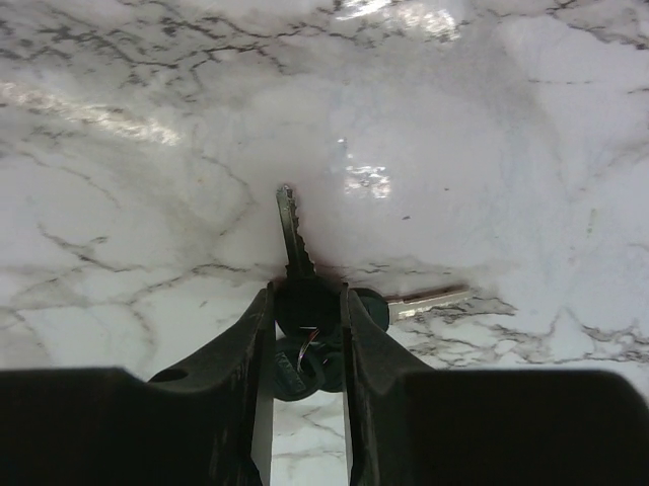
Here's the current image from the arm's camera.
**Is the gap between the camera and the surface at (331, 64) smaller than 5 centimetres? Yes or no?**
no

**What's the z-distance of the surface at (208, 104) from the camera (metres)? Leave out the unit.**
0.115

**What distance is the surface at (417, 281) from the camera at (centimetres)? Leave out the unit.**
15.9

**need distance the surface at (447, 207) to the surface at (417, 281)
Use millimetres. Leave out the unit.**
34

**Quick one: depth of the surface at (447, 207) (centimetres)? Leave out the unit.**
14.3

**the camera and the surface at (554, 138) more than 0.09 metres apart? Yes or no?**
yes

